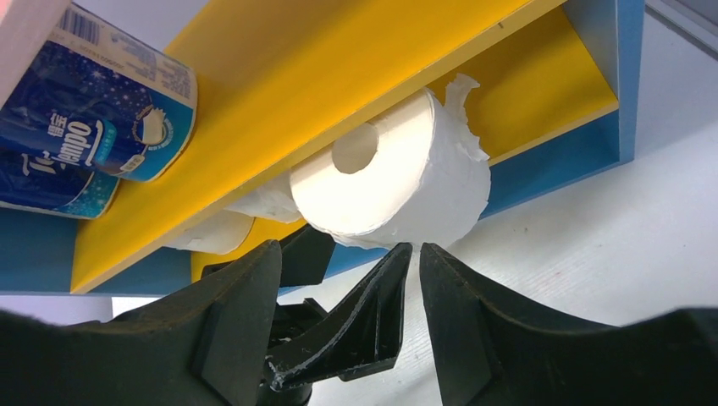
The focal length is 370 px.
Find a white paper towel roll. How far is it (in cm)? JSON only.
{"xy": [392, 189], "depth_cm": 20.8}
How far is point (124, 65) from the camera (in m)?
0.250
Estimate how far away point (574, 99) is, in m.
0.258
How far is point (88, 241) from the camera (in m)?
0.368
